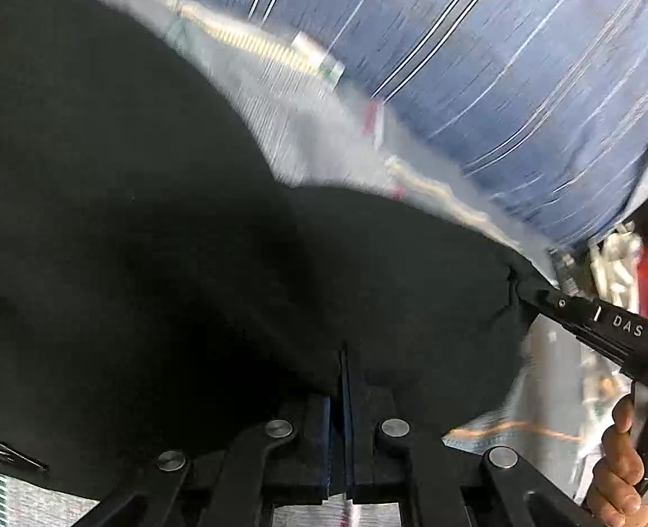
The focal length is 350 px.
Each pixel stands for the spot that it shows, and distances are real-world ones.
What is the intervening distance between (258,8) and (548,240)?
516mm

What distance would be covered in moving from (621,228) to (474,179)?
0.353 m

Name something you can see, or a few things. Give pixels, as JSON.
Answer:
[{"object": "black pants", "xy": [137, 249]}]

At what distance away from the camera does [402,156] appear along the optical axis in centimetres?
28.9

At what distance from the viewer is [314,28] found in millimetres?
258

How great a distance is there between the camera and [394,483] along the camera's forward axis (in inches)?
2.41

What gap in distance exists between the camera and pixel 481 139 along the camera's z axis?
345mm

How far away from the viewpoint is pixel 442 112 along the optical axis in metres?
0.324

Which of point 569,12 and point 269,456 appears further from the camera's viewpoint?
point 569,12

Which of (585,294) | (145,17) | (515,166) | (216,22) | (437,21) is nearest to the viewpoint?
(145,17)

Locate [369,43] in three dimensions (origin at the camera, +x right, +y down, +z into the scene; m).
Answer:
(0.039, -0.199, 0.269)

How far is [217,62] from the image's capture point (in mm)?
191

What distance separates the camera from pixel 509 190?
40.6cm

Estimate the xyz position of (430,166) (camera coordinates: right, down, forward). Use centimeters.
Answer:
(10.4, -9.4, 32.0)

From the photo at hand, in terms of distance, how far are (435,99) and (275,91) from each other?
7.31 inches

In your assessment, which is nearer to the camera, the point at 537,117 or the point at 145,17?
the point at 145,17

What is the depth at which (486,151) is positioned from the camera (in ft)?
1.177

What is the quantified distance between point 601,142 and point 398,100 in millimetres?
289
